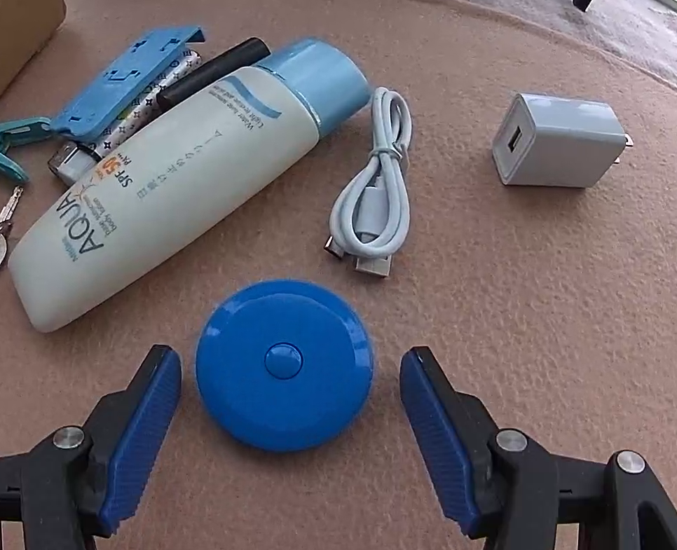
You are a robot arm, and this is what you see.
Question: For this image, determine the depth of the blue holder at x=126, y=81. (Unit: cm) Just the number.
Answer: 15.0

Question: How far into the scene is the teal clip at x=0, y=148, counting from the camera? (Unit: cm) Just the number.
Answer: 14.5

Question: The round blue disc at x=284, y=361 or point x=228, y=217: which one is nearer the camera?
Answer: round blue disc at x=284, y=361

Question: For this image, determine the depth of point x=35, y=324. (Unit: cm) Just the number.
Answer: 11.0

Question: Given point x=11, y=321 and point x=506, y=83, return the one closer to the camera.
Answer: point x=11, y=321

